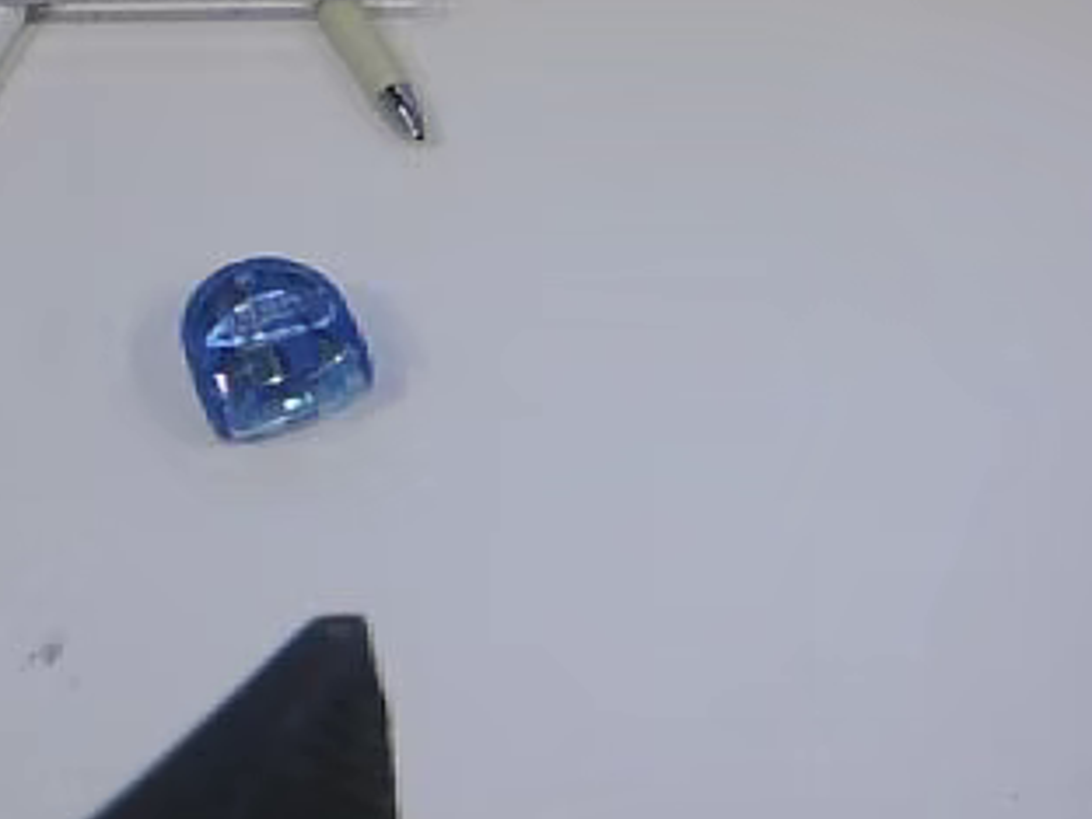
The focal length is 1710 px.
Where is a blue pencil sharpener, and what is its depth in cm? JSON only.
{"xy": [271, 337], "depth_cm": 37.8}
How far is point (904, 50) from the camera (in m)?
0.472
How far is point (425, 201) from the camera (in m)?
0.428
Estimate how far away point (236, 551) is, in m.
0.364
